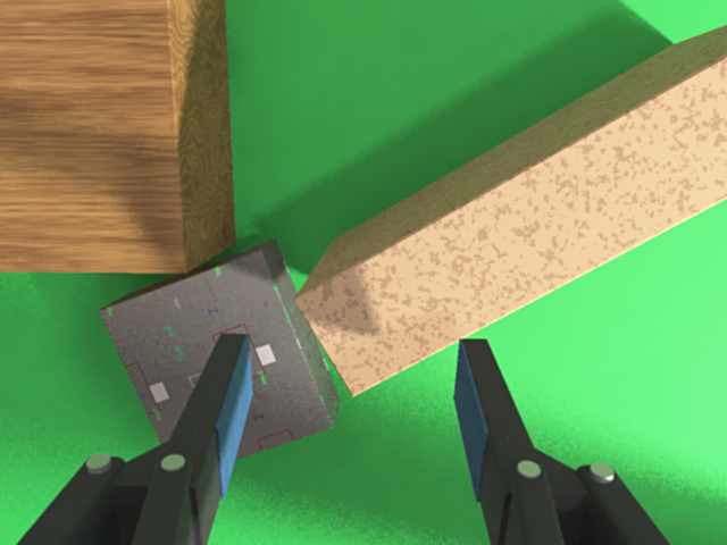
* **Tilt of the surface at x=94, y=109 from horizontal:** 0°
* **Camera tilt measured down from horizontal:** 78°
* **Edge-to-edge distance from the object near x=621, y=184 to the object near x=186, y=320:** 3 cm
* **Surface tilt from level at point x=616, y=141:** 0°
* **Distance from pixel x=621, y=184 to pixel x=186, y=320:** 21 cm
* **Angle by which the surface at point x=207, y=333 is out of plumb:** 90°
